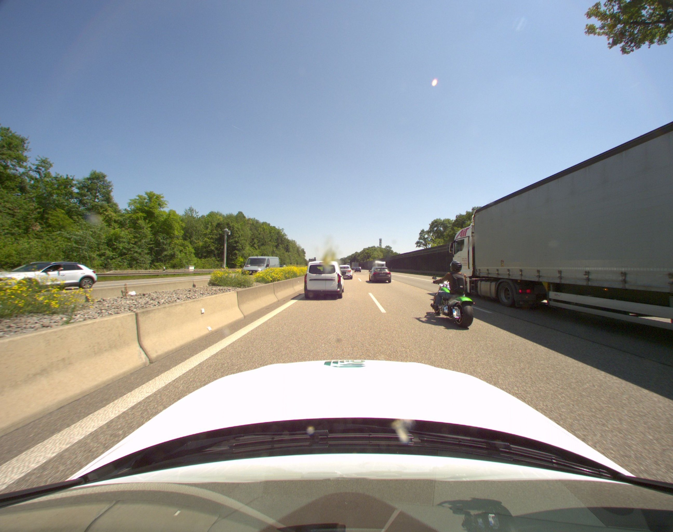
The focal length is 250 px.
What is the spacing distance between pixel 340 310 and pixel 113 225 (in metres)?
45.8

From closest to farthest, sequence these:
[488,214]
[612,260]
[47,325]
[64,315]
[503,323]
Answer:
[47,325], [64,315], [612,260], [503,323], [488,214]

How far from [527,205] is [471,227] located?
4.22 meters

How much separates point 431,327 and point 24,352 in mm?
6601

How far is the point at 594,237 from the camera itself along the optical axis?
584 cm

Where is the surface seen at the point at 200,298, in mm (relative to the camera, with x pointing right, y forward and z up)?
(-3320, 5948, -797)

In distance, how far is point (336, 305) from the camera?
394 inches

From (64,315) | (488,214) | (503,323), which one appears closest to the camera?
(64,315)

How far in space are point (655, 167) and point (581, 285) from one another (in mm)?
3173

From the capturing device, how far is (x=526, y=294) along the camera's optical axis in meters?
8.38

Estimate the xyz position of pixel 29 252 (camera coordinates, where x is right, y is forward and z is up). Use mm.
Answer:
(-28856, 23313, 1089)

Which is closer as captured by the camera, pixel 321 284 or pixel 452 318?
pixel 452 318

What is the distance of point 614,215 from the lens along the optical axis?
5.39m

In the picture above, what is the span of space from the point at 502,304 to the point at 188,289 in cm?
1145

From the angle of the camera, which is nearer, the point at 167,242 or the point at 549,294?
the point at 549,294

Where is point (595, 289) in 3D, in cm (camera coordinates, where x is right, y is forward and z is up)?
(652, 645, -64)

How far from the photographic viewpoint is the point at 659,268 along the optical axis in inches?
181

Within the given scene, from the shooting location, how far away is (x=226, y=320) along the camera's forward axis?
653 cm

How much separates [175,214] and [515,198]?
53.2 meters

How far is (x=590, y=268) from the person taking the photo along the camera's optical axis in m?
5.97

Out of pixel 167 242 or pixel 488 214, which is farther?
pixel 167 242

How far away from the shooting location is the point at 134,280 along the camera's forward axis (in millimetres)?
25052

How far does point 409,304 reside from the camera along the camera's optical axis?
32.9 ft
